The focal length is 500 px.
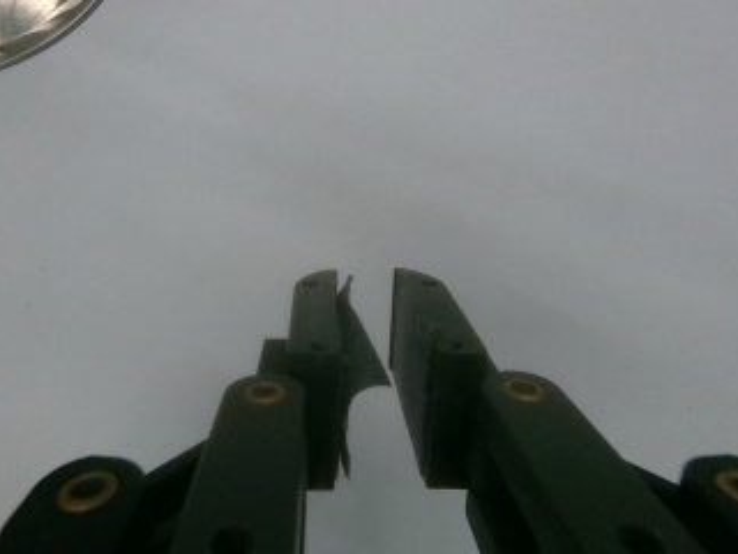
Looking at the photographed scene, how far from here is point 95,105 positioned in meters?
0.191

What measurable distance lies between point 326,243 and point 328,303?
0.290ft

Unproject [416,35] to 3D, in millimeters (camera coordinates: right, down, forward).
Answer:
(20, -102, 215)

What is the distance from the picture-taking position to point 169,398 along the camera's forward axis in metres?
0.155

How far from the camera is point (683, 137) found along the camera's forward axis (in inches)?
8.14

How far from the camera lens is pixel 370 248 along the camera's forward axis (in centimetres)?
17.9

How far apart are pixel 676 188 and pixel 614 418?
0.304ft

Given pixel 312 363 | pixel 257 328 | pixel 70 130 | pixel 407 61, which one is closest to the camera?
pixel 312 363

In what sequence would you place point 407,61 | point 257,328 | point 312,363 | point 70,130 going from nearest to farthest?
point 312,363 → point 257,328 → point 70,130 → point 407,61

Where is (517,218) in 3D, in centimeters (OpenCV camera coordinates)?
(5.4, -2.1, 18.9)

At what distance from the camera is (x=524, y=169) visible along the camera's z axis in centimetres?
19.6

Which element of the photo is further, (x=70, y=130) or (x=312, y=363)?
(x=70, y=130)

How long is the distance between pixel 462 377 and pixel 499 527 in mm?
20

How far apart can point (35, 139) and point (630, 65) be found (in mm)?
243

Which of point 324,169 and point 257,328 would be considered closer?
point 257,328

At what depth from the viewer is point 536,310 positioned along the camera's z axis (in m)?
0.176

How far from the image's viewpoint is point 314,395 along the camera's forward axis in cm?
7.6

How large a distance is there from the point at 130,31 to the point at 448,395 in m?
0.211

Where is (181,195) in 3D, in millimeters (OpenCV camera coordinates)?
(-70, -30, 181)

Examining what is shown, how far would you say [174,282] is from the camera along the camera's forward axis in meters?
0.169

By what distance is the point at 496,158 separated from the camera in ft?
0.646

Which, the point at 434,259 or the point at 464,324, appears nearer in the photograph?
the point at 464,324
